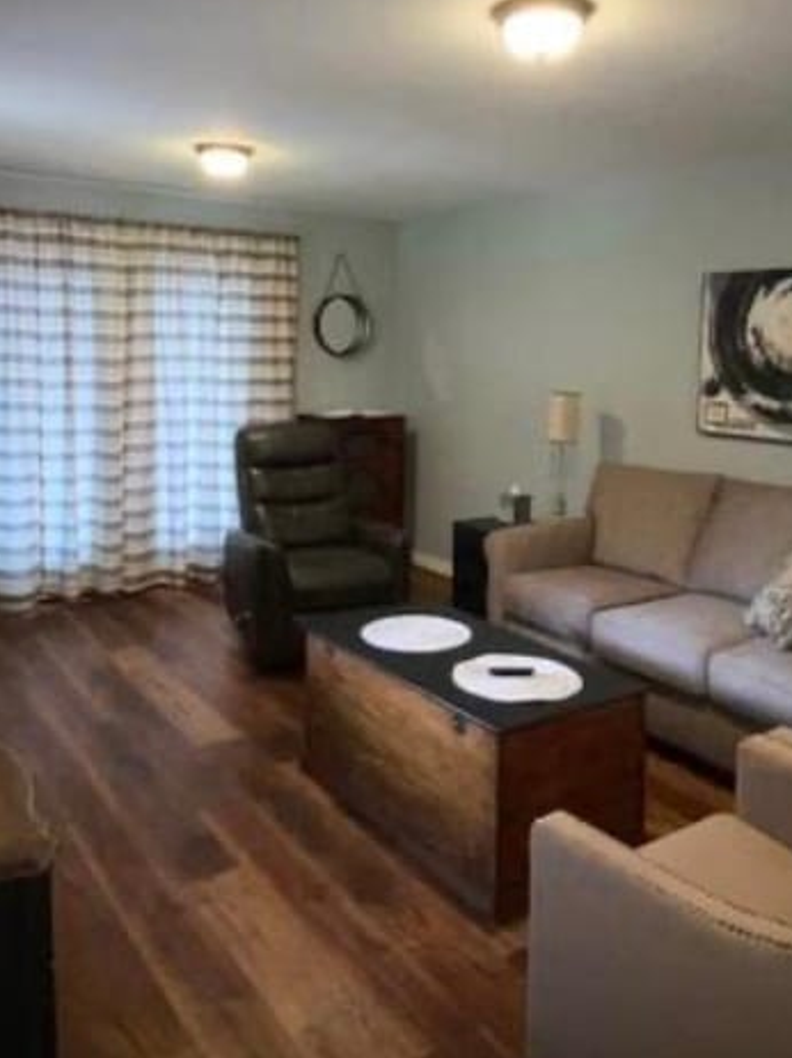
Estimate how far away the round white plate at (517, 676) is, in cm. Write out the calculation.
Edge pixels: (451, 676), (583, 682)
Physical span ≈ 36.2 cm
Apparent span = √((583 − 451)² + (682 − 676)²) = 132 px
Focal length ≈ 910 px
Depth = focal length × physical span ÷ apparent span = 910 × 36.2 ÷ 132 = 249.6 cm
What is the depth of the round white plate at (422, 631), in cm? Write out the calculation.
Edge pixels: (360, 630), (471, 637)
Physical span ≈ 35.3 cm
Apparent span = √((471 − 360)² + (637 − 630)²) = 111 px
Depth = focal length × physical span ÷ apparent span = 910 × 35.3 ÷ 111 = 289.4 cm
